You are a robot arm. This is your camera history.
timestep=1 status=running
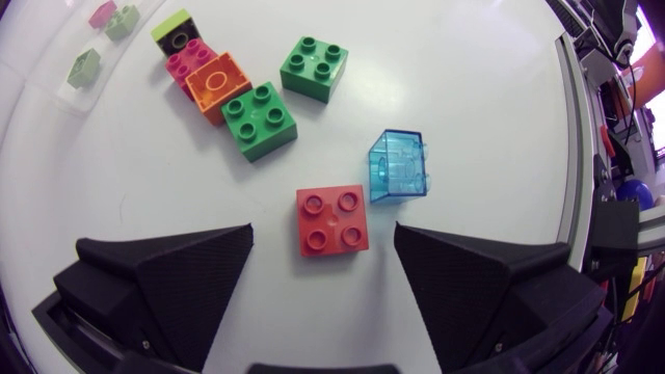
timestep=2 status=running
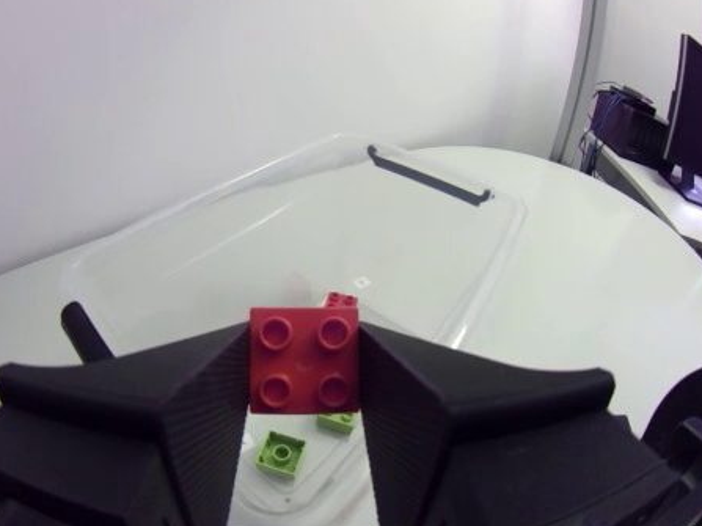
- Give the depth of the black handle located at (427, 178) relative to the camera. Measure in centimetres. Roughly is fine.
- 30 cm.
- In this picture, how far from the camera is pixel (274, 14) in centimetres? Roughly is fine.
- 42 cm.
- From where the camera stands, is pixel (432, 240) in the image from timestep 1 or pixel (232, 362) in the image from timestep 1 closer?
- Pixel (432, 240) in the image from timestep 1.
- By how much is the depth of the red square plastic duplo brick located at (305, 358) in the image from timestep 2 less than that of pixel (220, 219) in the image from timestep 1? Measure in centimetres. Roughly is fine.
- 2 cm.
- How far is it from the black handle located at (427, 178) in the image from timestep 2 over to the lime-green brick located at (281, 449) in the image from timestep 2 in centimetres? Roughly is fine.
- 26 cm.
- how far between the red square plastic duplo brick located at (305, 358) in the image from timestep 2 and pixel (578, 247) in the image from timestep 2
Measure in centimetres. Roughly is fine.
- 60 cm.
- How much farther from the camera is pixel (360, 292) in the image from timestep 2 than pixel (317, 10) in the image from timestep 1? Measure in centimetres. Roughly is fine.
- 25 cm.
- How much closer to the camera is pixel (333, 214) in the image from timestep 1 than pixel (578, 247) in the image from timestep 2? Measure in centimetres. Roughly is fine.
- 43 cm.
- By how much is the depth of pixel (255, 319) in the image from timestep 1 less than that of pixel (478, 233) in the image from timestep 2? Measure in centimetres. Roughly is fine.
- 18 cm.
